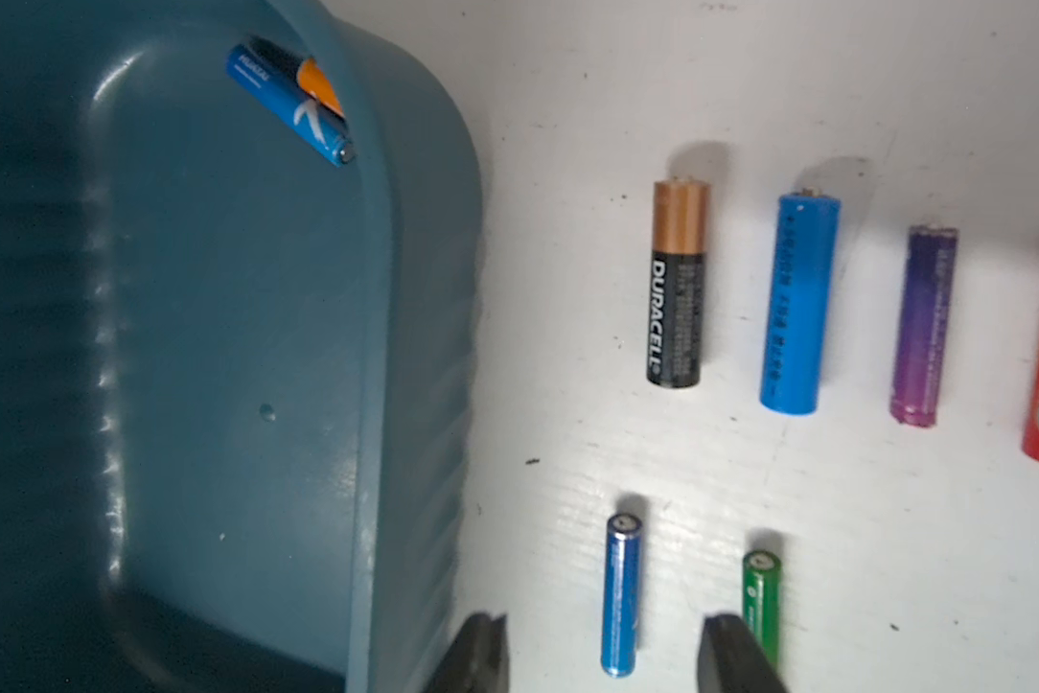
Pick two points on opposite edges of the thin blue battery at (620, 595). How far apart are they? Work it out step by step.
True size ≈ 4.5 cm
Edges: (617, 677), (625, 512)
Size in the image = √((625 − 617)² + (677 − 512)²) = 165 px
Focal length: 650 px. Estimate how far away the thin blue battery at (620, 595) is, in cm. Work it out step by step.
Distance = focal length × true size ÷ size in the image = 650 × 4.5 ÷ 165 = 17.7 cm
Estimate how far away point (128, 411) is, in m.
0.22
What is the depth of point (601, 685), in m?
0.20
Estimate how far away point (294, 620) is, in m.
0.22
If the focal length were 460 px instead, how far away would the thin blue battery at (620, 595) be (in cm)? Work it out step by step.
Distance = focal length × true size ÷ size in the image = 460 × 4.5 ÷ 165 = 12.5 cm
